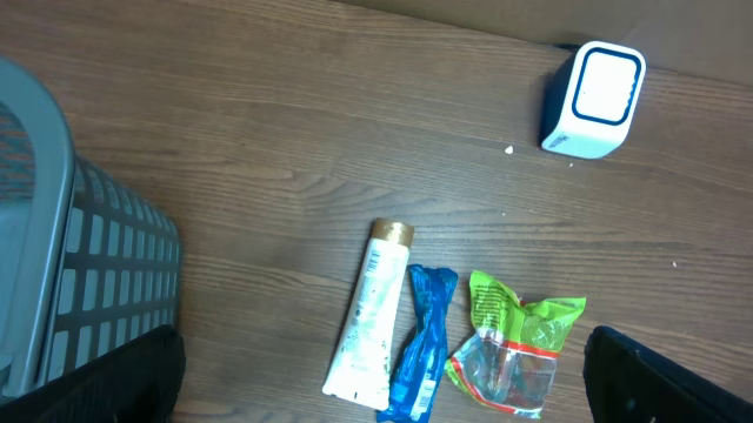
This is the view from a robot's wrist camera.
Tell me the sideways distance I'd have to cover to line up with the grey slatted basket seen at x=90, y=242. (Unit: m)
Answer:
left by 0.186 m
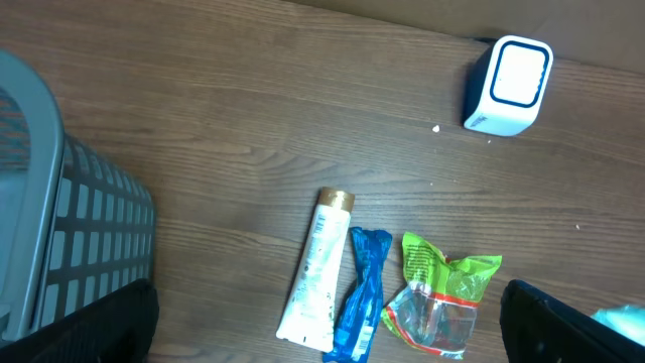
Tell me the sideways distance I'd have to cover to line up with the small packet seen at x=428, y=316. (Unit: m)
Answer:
right by 0.135 m
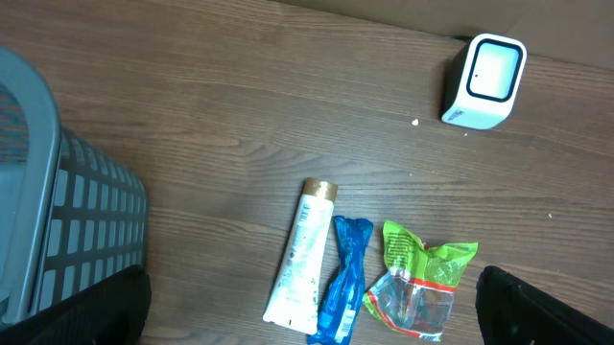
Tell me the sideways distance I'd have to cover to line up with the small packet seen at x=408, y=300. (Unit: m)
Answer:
right by 0.135 m
